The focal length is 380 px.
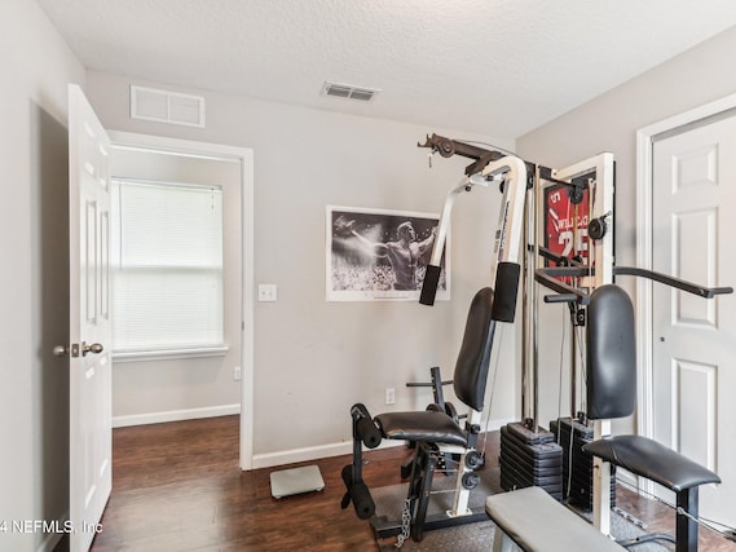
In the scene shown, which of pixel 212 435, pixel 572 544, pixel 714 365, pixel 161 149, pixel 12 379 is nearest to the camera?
pixel 572 544

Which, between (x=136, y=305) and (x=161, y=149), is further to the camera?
(x=136, y=305)

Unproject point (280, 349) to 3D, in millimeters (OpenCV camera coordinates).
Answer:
(-610, 515, 2627)

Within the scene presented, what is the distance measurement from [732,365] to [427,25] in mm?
2212

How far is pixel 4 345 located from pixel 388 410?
7.38 ft

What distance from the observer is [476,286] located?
10.3 ft

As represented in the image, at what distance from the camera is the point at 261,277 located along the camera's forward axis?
102 inches

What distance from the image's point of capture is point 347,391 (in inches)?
110

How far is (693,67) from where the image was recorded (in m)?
1.94

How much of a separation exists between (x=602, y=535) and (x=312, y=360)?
1920 mm

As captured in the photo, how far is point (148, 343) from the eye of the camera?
11.2ft

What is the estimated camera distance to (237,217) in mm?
3660

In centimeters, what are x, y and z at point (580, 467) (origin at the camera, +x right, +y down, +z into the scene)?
(119, 107, 208)

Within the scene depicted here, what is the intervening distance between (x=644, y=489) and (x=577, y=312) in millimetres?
1257

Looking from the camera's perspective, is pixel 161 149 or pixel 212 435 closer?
pixel 161 149

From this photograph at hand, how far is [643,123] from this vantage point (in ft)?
7.21

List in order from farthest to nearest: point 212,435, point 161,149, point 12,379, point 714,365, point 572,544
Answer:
point 212,435 > point 161,149 > point 714,365 > point 12,379 > point 572,544

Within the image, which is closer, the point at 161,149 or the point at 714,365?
the point at 714,365

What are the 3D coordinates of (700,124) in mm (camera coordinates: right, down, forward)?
(1743, -792, 1939)

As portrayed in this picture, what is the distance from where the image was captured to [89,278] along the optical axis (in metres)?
1.80

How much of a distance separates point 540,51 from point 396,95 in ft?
2.92

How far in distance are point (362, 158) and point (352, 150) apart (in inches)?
3.7

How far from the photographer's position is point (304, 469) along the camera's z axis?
7.96 ft
